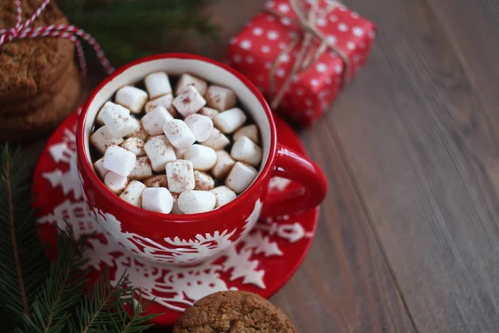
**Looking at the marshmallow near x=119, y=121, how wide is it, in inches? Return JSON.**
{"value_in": 0.6}

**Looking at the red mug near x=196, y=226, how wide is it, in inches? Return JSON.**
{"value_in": 4.9}

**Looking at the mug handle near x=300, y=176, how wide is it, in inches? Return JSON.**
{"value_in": 1.2}

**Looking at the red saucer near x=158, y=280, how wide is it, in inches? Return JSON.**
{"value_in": 5.7}

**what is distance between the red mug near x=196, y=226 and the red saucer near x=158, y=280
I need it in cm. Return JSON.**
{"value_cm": 5.6}

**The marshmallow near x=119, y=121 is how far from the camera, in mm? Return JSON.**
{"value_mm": 439}

